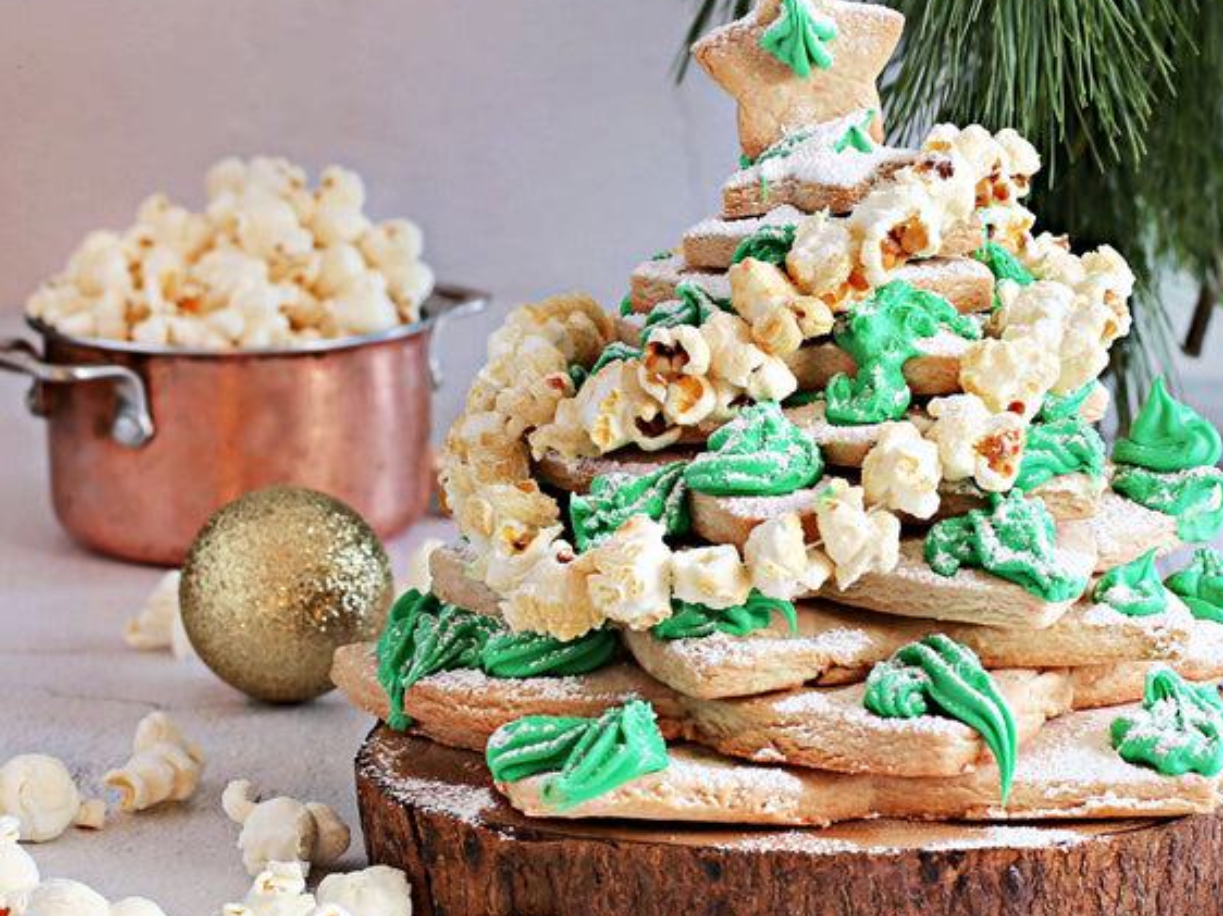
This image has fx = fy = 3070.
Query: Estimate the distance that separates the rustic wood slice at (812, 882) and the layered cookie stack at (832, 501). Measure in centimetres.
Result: 8.6 centimetres
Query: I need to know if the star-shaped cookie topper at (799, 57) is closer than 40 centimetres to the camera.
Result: No
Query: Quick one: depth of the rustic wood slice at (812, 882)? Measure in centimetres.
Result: 69.3 centimetres
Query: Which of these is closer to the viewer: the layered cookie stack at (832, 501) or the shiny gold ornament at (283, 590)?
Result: The layered cookie stack
